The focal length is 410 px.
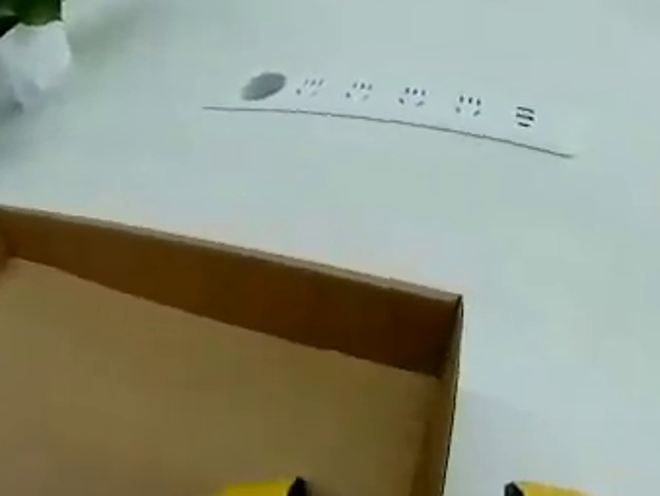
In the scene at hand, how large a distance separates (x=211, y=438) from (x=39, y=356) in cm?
11.1

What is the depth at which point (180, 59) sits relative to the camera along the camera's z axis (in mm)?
401

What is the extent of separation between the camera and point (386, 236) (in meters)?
0.231

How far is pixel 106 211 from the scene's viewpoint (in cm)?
29.1

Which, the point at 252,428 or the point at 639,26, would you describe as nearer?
the point at 252,428

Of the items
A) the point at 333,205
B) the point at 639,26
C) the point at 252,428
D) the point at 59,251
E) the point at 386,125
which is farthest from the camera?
the point at 639,26

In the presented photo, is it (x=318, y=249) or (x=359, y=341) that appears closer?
(x=359, y=341)

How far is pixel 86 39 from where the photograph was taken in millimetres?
554

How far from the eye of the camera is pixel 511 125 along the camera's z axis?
26.6 cm

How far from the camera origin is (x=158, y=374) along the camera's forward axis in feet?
0.500

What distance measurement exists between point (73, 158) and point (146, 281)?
277 mm

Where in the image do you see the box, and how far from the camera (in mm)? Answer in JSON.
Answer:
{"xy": [164, 391], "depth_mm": 147}

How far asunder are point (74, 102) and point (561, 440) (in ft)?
1.890

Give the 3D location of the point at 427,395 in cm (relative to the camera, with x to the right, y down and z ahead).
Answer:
(3.3, 5.1, 13.4)

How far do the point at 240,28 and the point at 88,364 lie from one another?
394mm

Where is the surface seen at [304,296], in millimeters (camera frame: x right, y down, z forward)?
(-9, 16, 138)

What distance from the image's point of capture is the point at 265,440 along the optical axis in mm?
132

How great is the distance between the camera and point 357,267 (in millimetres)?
223
